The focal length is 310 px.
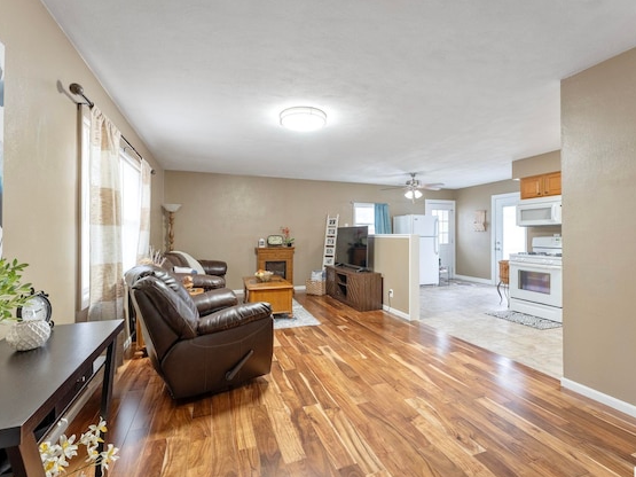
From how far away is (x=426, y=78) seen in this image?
249 cm

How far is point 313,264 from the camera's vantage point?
23.2 ft

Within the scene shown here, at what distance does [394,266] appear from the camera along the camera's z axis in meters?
4.70

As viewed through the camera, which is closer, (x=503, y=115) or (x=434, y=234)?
(x=503, y=115)

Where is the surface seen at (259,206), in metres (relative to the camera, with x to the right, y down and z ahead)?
(-1.25, -0.69, 6.67)

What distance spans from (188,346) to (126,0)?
209 cm

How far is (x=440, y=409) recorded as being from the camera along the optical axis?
6.93 feet

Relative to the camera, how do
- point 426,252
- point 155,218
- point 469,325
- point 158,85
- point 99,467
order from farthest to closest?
1. point 426,252
2. point 155,218
3. point 469,325
4. point 158,85
5. point 99,467

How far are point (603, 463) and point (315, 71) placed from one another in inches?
119

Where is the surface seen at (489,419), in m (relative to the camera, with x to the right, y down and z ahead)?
(1.13, 1.18, 2.00)

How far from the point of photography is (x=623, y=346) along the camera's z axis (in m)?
2.08

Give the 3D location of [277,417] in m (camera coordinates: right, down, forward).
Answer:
(-0.26, 1.18, 2.04)

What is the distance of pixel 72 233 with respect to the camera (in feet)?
7.15

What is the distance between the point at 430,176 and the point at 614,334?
477 centimetres

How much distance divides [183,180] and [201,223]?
2.96 feet

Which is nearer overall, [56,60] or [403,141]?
[56,60]

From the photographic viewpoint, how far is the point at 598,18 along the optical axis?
1.79 m

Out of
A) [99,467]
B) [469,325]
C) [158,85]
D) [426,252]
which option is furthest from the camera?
[426,252]

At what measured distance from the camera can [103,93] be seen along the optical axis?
269 cm

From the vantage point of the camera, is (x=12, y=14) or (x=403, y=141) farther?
(x=403, y=141)

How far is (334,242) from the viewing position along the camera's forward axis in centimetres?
678

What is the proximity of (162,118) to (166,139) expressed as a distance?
0.78m

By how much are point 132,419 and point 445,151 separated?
4.78 metres
